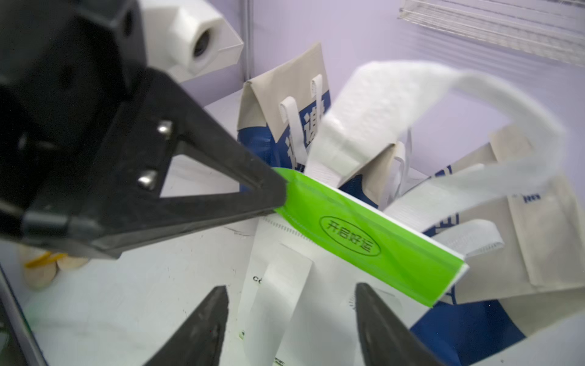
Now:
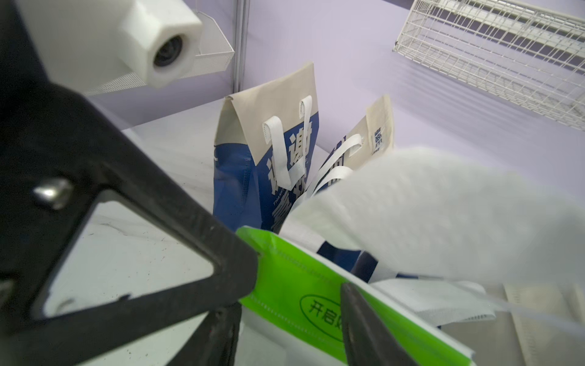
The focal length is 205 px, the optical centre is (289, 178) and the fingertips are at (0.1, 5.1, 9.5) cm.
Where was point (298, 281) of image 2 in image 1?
[317, 205]
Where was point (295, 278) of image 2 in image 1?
[315, 203]
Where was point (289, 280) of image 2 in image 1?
[310, 204]
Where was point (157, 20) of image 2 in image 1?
[195, 18]
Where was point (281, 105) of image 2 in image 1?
[294, 86]
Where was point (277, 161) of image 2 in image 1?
[294, 139]
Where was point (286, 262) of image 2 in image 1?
[308, 191]
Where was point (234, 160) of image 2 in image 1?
[256, 142]
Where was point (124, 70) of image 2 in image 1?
[171, 63]
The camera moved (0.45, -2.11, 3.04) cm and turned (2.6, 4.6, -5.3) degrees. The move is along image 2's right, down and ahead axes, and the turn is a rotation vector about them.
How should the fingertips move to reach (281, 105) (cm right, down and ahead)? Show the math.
In image 1: (294, 86)
Lens distortion: small
Corrected for the turn = (294, 86) rotated by (-2.6, -4.6, 5.3) degrees = (286, 97)
Disparity in y = 97 - 105 = -8 px, too small to triangulate
Depth by eye ≈ 28.5 cm
Right of the camera ≈ -1.0 cm
Down from the camera ≈ -9.5 cm
From the fingertips = (right, down, depth) - fingertips = (-1.0, -9.5, 28.5) - (0.1, 5.1, 9.5) = (-1.1, -14.6, 19.0) cm
Would closing now pinch that exact spot? no
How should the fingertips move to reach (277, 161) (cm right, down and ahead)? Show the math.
In image 1: (294, 139)
Lens distortion: small, but non-square pixels can throw off triangulation
Depth by eye ≈ 29.4 cm
Right of the camera = (x - centre x) × depth / focal length = (277 - 289) × 29.4 / 205 = -1.7 cm
Down from the camera = (y - centre y) × depth / focal length = (161 - 178) × 29.4 / 205 = -2.4 cm
From the fingertips = (right, down, depth) - fingertips = (-1.7, -2.4, 29.4) - (0.1, 5.1, 9.5) = (-1.8, -7.5, 19.9) cm
Would closing now pinch that exact spot? no
